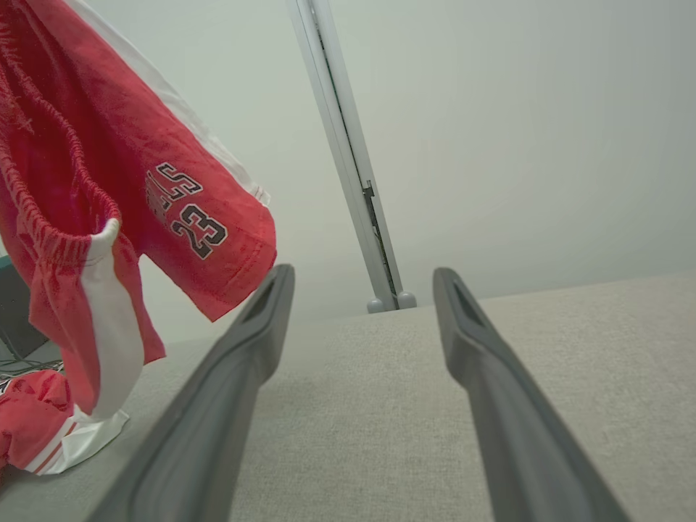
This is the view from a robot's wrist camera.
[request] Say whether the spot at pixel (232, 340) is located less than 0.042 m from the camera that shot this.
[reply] no
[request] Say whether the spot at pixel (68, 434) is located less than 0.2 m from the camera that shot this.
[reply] no
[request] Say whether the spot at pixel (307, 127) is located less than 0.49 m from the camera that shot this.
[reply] no
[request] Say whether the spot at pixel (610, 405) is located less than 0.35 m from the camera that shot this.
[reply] yes
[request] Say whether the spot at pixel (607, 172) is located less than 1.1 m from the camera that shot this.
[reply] yes
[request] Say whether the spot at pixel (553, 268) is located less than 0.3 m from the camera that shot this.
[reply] no
